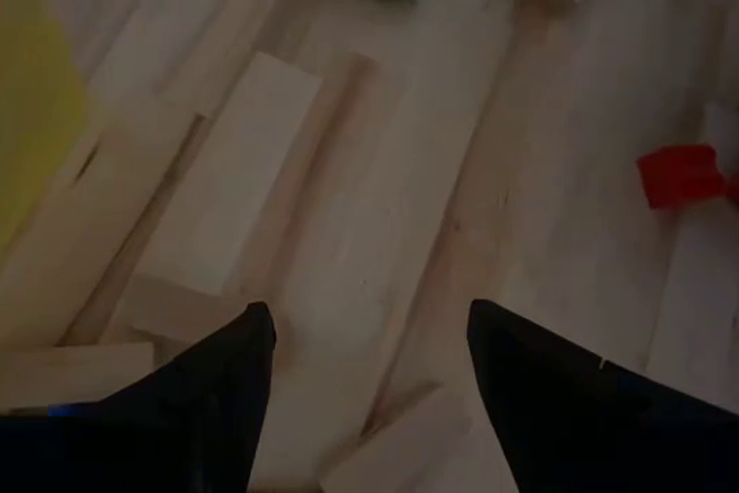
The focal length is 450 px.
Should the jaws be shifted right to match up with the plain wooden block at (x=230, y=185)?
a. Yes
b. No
b
